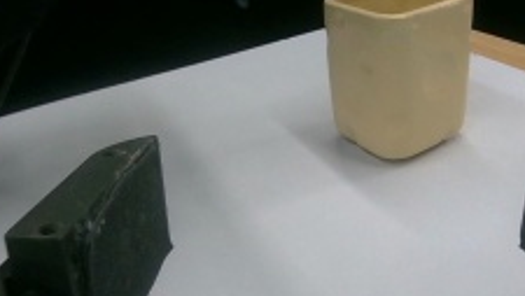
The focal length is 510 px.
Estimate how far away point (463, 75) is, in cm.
35.9
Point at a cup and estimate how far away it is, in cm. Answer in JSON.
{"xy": [397, 19], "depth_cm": 31.1}
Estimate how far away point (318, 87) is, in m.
0.508
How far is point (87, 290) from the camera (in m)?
0.071
